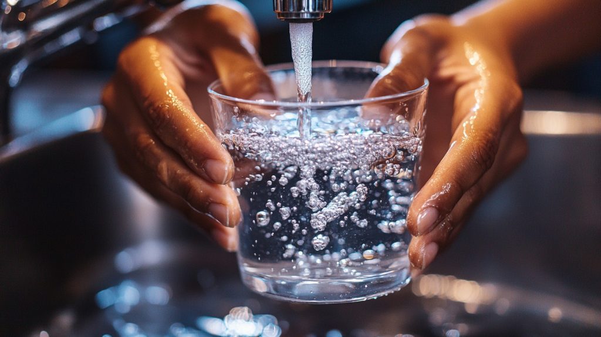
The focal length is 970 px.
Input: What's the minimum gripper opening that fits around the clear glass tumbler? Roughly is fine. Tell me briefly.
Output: About 10 cm, judging by the image.
